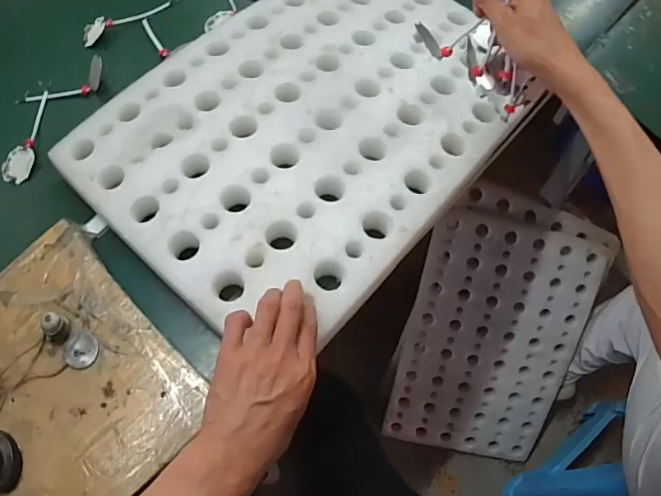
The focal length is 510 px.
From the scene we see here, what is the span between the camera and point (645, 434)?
60.7cm

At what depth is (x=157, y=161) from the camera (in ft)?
1.695

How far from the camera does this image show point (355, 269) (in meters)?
0.469

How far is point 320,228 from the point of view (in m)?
0.487

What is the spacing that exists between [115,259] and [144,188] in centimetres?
8.2

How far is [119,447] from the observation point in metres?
0.398

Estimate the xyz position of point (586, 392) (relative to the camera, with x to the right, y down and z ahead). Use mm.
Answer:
(704, 389, 1219)

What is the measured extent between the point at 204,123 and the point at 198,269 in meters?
0.179

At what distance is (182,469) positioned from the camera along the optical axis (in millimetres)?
319

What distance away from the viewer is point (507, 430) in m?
1.080

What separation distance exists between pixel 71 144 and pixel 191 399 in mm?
325

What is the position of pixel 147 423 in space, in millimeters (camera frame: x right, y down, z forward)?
(-164, 155, 410)

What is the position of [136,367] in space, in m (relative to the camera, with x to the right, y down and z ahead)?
(-0.178, 0.108, 0.430)

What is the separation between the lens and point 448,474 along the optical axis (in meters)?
1.100

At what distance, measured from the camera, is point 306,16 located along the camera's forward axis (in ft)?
2.076
